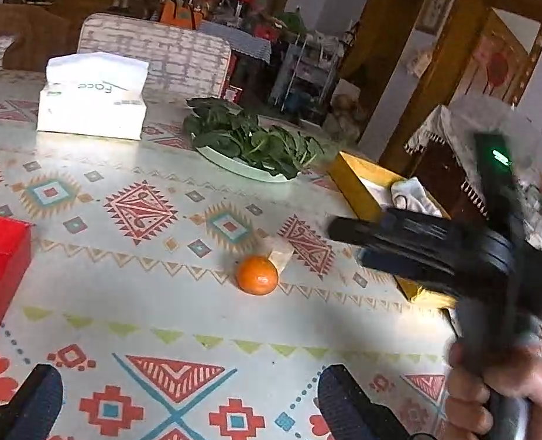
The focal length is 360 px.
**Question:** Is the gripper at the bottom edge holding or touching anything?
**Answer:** No, nothing can be seen between the two dark fingertips at the bottom edge.

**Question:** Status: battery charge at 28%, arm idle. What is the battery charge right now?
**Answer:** 28%

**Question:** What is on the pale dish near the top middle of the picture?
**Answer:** Dark green leaves

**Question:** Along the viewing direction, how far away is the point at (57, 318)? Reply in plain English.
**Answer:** It's 0.198 m away.

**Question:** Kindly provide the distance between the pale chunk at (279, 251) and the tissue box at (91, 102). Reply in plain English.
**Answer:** My estimate is 0.292 m.

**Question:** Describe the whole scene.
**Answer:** A table with a colorful geometric patterned cover has a small orange fruit and a pale chunk near its middle. Behind them are a white tissue box, a dish of green leaves and an open yellow box, with a chair and household clutter further back. A blurry hand holds a black device on the right.

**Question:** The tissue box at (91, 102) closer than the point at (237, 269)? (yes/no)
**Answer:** no

